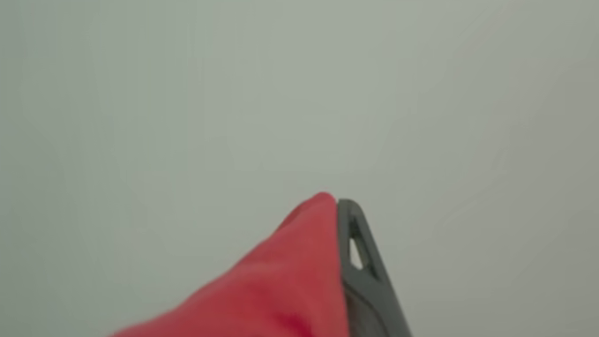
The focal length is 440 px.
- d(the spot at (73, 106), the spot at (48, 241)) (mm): 198
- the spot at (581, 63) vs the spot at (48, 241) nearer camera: spot at (581, 63)
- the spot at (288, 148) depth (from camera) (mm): 594
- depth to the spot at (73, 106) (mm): 624
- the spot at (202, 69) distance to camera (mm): 599
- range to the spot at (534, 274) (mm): 563
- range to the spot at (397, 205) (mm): 581
